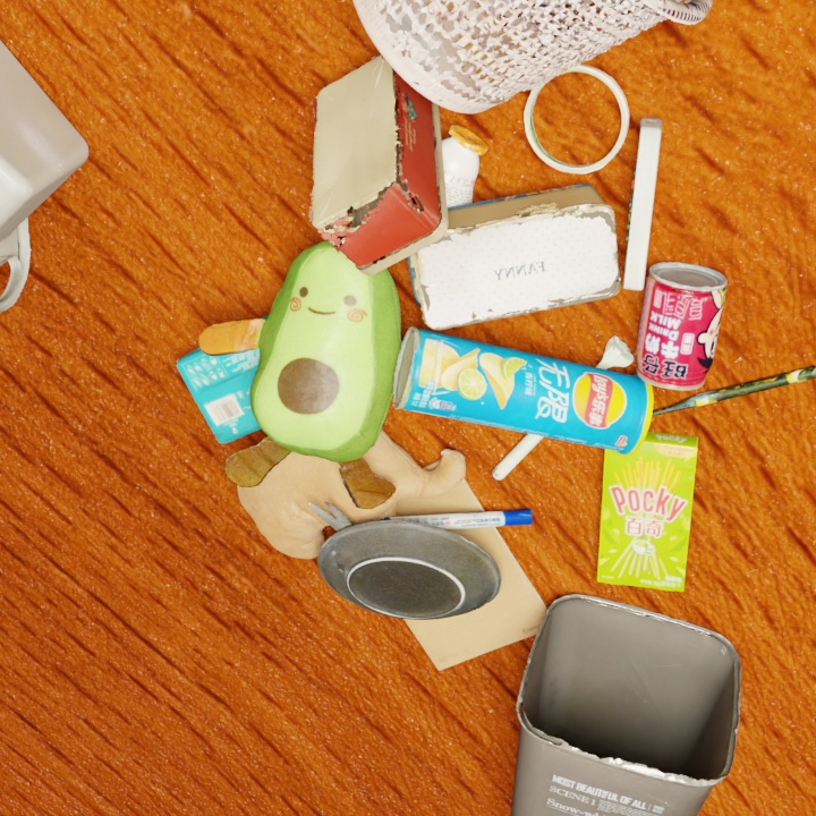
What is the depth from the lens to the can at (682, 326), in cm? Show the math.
Edge pixels: (690, 264), (669, 389)
Actual span across the line of sight ≈ 10.7 cm
Span in pixels = √((690 − 669)² + (389 − 264)²) = 127 px
Focal length ≈ 1040 px
Distance = focal length × actual span ÷ span in pixels = 1040 × 10.7 ÷ 127 = 87.6 cm
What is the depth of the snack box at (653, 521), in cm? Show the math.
Edge pixels: (652, 432), (638, 587)
Actual span across the line of sight ≈ 14.6 cm
Span in pixels = √((652 − 638)² + (587 − 432)²) = 156 px
Distance = focal length × actual span ÷ span in pixels = 1040 × 14.6 ÷ 156 = 97.3 cm
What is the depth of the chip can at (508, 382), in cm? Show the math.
Edge pixels: (396, 365), (650, 419)
Actual span across the line of sight ≈ 21.9 cm
Span in pixels = √((650 − 396)² + (419 − 365)²) = 260 px
Distance = focal length × actual span ÷ span in pixels = 1040 × 21.9 ÷ 260 = 87.6 cm
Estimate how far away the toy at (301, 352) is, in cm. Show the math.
Edge pixels: (250, 408), (396, 287)
Actual span across the line of sight ≈ 16.5 cm
Span in pixels = √((396 − 250)² + (408 − 287)²) = 190 px
Distance = focal length × actual span ÷ span in pixels = 1040 × 16.5 ÷ 190 = 90.3 cm
